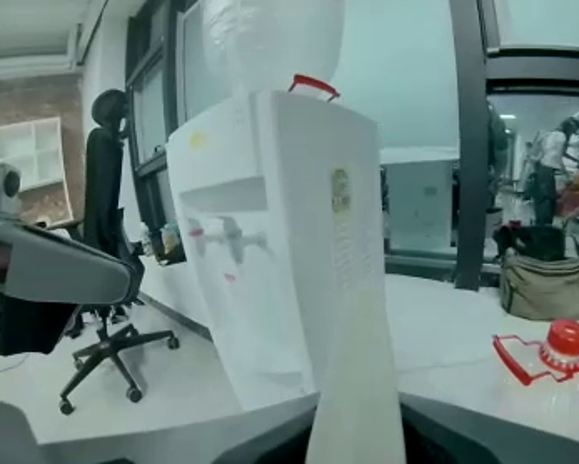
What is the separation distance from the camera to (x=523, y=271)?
404mm

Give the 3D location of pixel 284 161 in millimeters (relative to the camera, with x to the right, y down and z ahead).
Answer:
(-7, -80, 289)

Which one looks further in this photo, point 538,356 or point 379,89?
point 379,89

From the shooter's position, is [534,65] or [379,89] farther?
[379,89]

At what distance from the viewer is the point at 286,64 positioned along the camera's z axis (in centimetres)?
37.0

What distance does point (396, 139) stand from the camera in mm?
775

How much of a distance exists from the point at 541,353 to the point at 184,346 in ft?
4.96

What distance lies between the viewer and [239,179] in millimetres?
328

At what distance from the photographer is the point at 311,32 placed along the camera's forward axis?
0.35 metres

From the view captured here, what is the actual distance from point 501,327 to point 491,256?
0.40m

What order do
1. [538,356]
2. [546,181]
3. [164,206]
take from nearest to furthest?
[538,356] < [546,181] < [164,206]

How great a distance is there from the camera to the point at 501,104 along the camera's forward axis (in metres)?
0.57

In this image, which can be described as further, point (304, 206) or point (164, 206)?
point (164, 206)

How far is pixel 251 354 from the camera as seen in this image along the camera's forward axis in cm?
43.2

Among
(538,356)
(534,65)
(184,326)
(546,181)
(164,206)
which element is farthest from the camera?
(164,206)

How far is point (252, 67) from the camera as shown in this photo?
370 millimetres

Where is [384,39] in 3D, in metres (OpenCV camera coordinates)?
(0.274, -0.660, 0.711)

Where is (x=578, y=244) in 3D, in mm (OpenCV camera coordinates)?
(997, 10, 520)

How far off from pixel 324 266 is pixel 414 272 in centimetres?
57.3

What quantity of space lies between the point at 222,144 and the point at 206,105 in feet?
4.34

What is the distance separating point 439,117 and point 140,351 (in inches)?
70.91

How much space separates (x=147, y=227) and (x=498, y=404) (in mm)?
2093

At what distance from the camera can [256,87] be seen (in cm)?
38.8
